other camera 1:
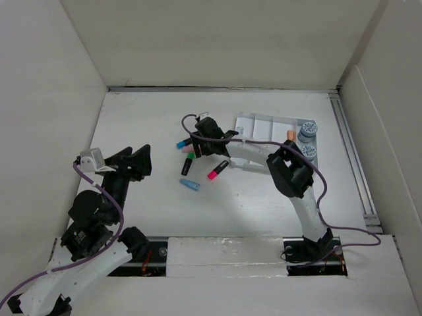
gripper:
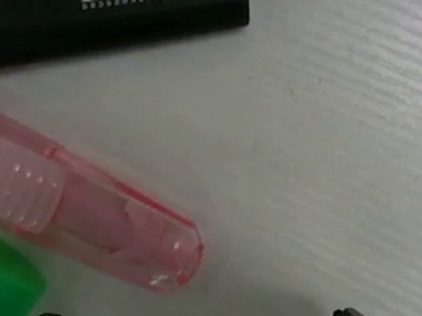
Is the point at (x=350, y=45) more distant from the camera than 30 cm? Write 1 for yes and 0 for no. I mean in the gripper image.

0

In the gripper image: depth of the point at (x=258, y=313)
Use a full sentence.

Seen from the camera, the point at (x=258, y=313) lies at a depth of 15.9 cm.

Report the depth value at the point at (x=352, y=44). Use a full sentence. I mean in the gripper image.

The image puts the point at (x=352, y=44) at a depth of 15.6 cm.

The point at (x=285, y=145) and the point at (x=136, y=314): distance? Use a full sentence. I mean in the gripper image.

The point at (x=285, y=145) and the point at (x=136, y=314) sit about 5.8 cm from each other.

